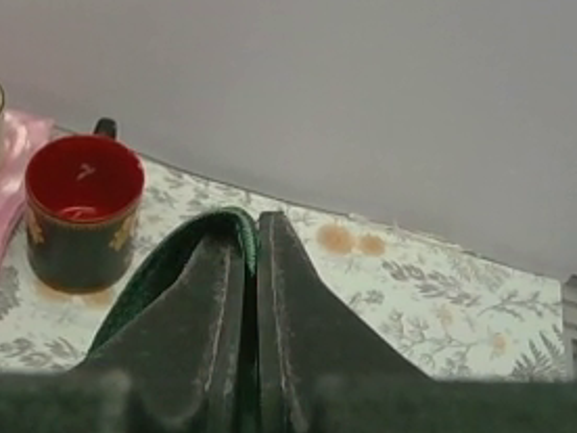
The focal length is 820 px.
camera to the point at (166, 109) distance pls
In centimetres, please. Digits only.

87.4

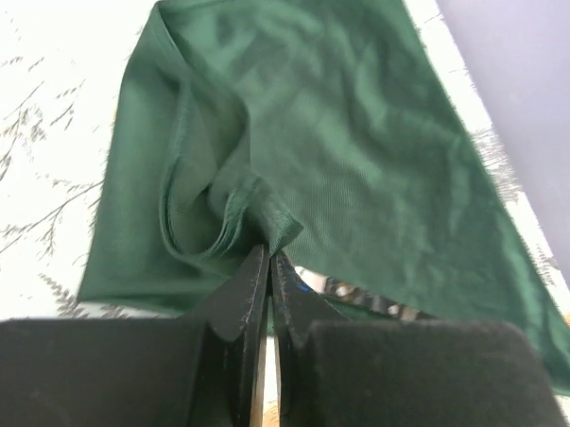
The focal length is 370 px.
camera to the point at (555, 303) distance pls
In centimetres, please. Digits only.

36.4

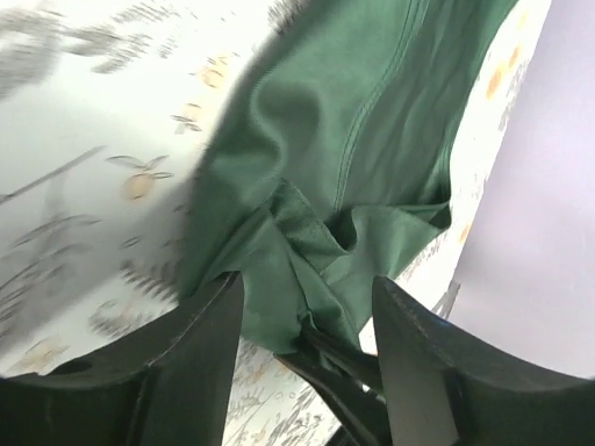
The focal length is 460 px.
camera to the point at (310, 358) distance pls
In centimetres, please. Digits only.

24.2

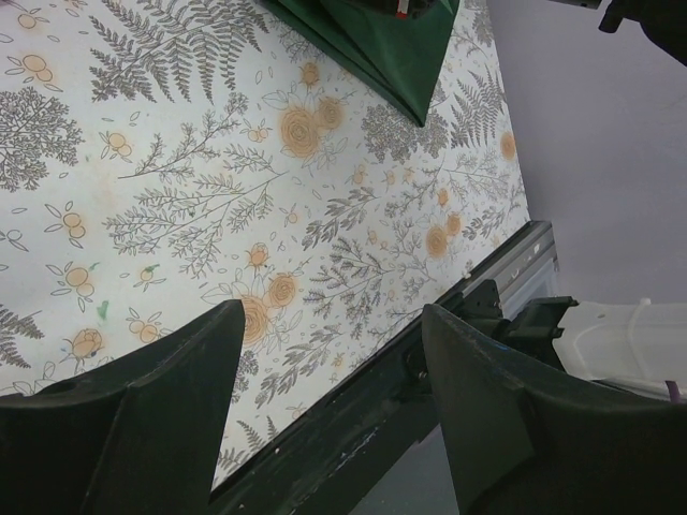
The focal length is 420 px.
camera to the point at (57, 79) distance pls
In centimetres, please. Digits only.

26.0

